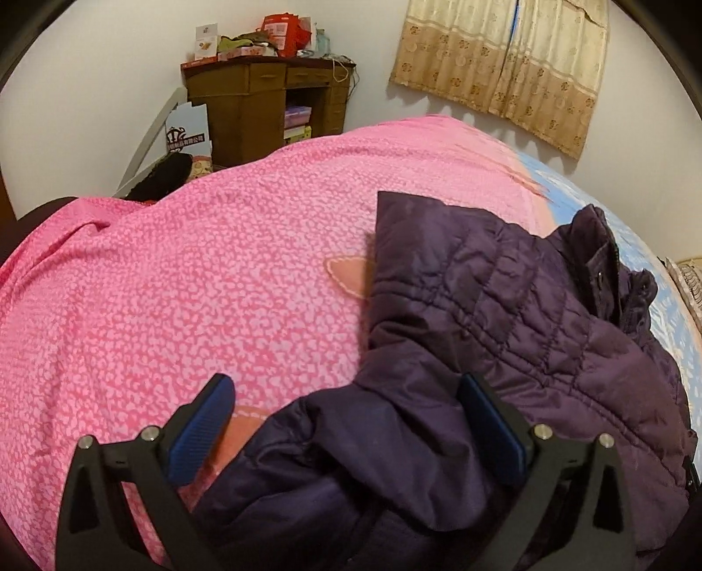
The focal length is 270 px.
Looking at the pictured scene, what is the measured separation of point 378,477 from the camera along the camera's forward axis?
0.233ft

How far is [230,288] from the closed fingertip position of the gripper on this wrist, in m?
0.070

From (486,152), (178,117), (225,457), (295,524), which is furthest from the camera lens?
(178,117)

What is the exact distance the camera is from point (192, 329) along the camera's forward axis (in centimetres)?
11.5

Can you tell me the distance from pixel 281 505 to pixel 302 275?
11.2cm

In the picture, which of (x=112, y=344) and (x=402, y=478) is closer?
(x=402, y=478)

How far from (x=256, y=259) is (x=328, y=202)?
8.1 cm

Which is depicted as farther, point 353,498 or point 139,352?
point 139,352

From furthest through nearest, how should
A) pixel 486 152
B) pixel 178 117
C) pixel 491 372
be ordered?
1. pixel 178 117
2. pixel 486 152
3. pixel 491 372

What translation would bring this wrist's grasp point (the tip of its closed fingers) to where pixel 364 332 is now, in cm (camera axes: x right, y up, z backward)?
(1.2, 1.8, 0.1)

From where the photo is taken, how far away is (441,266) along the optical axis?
5.05 inches

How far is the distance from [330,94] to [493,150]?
149.5cm

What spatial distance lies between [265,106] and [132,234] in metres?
1.410

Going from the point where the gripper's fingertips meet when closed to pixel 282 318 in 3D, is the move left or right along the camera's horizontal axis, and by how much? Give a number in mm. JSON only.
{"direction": "left", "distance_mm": 27}

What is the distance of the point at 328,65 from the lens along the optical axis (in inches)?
52.10

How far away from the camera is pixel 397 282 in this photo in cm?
12.6

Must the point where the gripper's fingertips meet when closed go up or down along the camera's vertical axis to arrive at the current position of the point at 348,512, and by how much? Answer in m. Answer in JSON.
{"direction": "down", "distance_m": 0.037}

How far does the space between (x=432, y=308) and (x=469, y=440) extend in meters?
0.061

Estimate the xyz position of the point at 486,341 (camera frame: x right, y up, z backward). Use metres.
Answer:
(0.072, -0.021, -0.117)

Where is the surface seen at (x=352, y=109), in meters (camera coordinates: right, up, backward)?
(0.104, 1.564, -1.845)

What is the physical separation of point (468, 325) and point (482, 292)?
2.2cm

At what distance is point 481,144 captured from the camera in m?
0.587

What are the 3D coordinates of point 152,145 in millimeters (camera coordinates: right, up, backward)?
(-1090, 885, -1094)

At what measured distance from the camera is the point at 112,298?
114 millimetres

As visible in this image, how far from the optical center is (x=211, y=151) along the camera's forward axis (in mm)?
1270

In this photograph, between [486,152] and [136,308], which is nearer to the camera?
[136,308]

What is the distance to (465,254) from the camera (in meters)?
0.135
